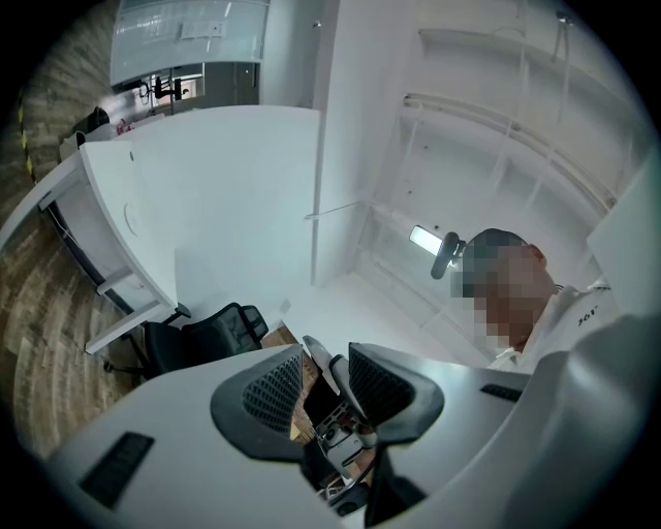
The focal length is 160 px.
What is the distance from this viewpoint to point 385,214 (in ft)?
6.599

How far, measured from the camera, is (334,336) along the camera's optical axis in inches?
79.02

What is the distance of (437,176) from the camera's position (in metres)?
1.517

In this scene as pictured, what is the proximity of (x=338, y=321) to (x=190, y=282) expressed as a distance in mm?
1830

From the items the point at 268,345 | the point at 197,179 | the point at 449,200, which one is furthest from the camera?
the point at 268,345

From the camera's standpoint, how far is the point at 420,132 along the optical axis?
55.49 inches

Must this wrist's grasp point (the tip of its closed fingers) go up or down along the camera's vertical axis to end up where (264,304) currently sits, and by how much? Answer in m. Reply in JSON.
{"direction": "down", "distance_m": 0.474}

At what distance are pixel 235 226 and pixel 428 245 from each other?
1849 mm

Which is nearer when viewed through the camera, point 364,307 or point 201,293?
point 201,293

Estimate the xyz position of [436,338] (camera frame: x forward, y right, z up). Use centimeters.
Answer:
(196.7, 162.5, -113.1)

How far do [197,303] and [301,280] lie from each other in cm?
128.6

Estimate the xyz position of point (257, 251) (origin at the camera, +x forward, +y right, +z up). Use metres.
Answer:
(1.425, -0.693, 0.122)

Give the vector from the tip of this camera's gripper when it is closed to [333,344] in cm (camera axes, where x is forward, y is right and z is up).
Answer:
(182.4, 4.0, -101.7)

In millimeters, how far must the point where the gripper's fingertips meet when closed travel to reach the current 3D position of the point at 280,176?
1364

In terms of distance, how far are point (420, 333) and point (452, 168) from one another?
2.262m

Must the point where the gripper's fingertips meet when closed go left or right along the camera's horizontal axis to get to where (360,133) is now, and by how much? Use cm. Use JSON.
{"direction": "right", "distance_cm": 31.4}

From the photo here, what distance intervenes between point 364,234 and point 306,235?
102.3 cm

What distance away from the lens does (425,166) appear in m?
1.573

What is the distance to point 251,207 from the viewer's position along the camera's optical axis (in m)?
1.148

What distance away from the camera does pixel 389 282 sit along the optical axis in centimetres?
233.8

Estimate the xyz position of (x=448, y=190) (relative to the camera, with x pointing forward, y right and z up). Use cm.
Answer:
(148.9, 142.1, 87.8)

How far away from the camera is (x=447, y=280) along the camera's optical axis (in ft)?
5.616

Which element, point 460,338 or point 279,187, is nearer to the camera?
point 279,187

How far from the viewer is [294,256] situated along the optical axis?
180.9cm

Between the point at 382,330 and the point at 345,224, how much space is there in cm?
157.5

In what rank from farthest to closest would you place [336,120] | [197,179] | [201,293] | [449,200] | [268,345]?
[268,345] > [449,200] > [201,293] > [336,120] > [197,179]
